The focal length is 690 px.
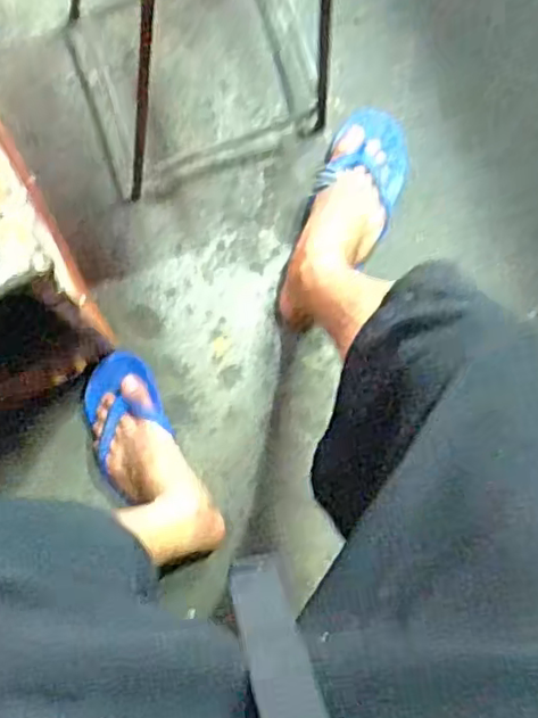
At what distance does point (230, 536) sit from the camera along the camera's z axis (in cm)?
93.4

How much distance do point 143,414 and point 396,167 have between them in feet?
1.485

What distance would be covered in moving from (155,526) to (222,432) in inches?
8.96

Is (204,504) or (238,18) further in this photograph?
(238,18)

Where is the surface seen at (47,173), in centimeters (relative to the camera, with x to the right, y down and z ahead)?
(-31.4, -24.7, 96.6)

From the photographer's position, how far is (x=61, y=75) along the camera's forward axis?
97.0 cm

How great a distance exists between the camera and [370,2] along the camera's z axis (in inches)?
40.25

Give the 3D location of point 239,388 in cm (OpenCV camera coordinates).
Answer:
(-4.9, 4.8, 96.3)

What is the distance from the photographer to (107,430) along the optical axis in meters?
0.893

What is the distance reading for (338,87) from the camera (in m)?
1.034

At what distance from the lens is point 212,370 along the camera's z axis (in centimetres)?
95.8

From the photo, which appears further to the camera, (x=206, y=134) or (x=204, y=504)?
(x=206, y=134)

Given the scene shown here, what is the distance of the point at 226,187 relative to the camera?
0.990 m

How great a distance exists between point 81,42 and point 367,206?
0.441 meters

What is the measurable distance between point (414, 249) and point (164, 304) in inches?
14.33

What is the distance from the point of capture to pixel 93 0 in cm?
94.8

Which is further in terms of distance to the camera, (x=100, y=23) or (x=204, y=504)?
(x=100, y=23)

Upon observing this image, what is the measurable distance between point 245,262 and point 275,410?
0.204 meters

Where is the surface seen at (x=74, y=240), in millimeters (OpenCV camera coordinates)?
(-277, -156, 961)

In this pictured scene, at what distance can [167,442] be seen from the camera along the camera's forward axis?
857 millimetres

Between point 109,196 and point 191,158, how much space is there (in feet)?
0.397
